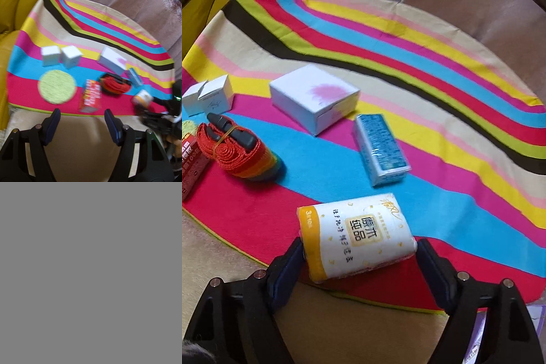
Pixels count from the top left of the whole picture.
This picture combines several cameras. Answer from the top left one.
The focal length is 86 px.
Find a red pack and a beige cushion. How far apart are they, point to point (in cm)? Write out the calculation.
Red pack: pixel (92, 94), depth ≈ 15.4 cm
Beige cushion: pixel (81, 139), depth ≈ 14.9 cm
Gap across the image ≈ 9.2 cm
Depth gap = 15.4 - 14.9 = 0.5 cm
Total distance = √(gap across the image² + depth gap²) = √(9.2² + 0.5²) = 9.2 cm
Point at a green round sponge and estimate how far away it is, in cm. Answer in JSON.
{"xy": [57, 86], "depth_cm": 17.3}
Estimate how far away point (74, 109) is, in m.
0.176
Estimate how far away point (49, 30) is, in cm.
22.5
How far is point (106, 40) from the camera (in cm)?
36.6
